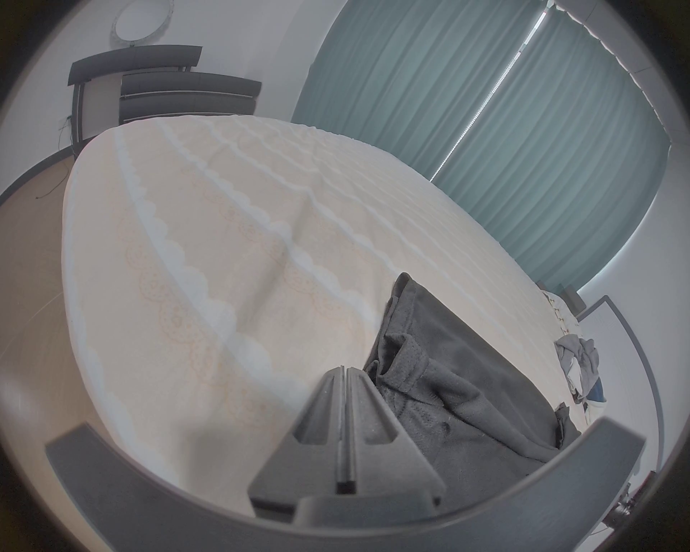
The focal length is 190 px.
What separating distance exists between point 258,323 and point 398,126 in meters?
1.815

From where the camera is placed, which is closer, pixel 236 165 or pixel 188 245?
pixel 188 245

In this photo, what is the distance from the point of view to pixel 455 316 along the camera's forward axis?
0.162m

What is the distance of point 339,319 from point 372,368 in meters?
0.039

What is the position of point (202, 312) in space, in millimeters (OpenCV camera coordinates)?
(-76, 19, 85)

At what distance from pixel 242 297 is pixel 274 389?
5.4 cm

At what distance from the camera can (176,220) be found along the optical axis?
0.353 feet

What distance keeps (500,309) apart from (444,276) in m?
0.168

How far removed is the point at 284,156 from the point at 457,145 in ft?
5.042

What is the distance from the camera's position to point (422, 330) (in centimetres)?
13.7

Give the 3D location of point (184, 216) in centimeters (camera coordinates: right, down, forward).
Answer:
(-12.2, -4.6, 11.3)

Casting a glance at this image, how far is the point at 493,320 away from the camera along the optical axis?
0.241 meters

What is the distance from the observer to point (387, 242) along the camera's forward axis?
0.738 ft

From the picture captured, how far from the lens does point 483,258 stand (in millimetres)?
445

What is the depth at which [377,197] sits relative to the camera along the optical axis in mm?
321

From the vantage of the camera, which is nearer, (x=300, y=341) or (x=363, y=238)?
(x=300, y=341)

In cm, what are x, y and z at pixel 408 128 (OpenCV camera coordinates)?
(53.2, -122.3, 124.3)

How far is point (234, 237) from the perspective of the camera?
0.124 m

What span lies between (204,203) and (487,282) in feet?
1.538

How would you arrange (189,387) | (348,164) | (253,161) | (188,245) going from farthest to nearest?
(348,164), (253,161), (188,245), (189,387)

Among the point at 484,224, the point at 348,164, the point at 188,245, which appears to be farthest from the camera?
the point at 484,224

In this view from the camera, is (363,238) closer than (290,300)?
No

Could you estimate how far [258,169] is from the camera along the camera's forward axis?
0.204m
